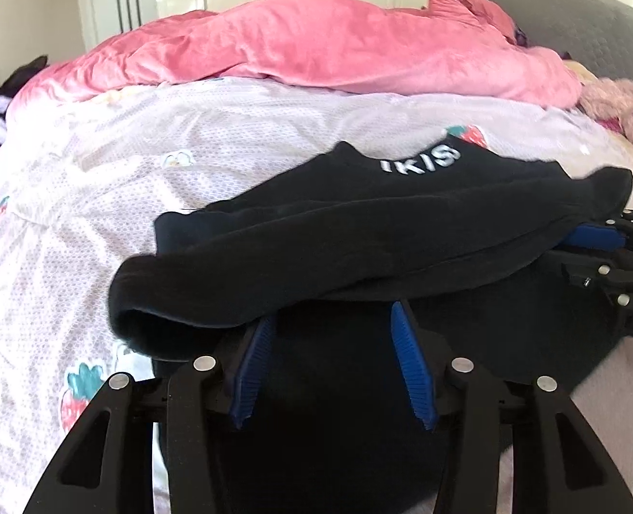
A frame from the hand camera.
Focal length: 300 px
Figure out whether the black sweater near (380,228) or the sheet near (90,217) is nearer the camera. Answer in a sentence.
Comparing how far the sheet near (90,217) and the black sweater near (380,228) are from the camera, the nearer is the black sweater.

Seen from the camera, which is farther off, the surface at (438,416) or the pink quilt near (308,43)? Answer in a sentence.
Of the surface at (438,416) and the pink quilt near (308,43), the more remote from the camera is the pink quilt near (308,43).

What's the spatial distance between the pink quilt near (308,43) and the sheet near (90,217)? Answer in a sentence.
The straight-line distance between the pink quilt near (308,43) and the sheet near (90,217) is 37.0 centimetres.

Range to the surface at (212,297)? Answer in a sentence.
Looking through the camera, the surface at (212,297) is about 10.8 centimetres away.

